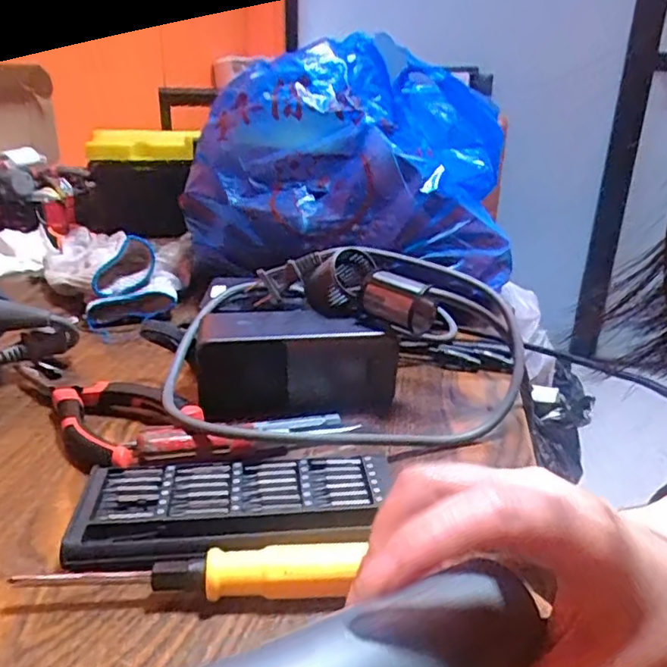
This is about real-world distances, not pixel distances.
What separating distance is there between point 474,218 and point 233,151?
215 mm

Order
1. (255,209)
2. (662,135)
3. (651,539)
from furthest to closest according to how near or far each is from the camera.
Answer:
(662,135) → (255,209) → (651,539)

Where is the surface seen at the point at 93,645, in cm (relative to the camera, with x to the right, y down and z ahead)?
(-9.3, 12.2, 23.5)

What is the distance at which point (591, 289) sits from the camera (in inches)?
69.62

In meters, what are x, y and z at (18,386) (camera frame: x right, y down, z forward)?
(-0.217, 0.037, 0.416)

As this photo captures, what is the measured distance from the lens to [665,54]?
1.457 m

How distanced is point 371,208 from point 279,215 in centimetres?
7.9

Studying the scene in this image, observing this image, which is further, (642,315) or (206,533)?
(642,315)

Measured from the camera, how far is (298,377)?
1.292 ft

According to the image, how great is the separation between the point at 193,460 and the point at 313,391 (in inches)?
3.97

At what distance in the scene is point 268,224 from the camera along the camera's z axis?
0.506 meters

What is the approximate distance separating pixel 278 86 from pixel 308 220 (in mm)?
113

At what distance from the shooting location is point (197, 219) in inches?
22.29

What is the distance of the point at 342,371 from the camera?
0.394 meters

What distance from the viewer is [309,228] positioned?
495 mm

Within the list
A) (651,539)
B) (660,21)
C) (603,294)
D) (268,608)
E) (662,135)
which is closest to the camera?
(651,539)

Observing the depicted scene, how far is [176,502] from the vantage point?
29.3 cm

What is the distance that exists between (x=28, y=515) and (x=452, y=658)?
22.9cm

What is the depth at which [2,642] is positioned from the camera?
236mm

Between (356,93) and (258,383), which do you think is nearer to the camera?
(258,383)

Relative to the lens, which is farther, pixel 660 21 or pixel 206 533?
pixel 660 21

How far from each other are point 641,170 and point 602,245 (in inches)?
8.85

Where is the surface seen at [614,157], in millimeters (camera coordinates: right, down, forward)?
(730, -458, 1568)
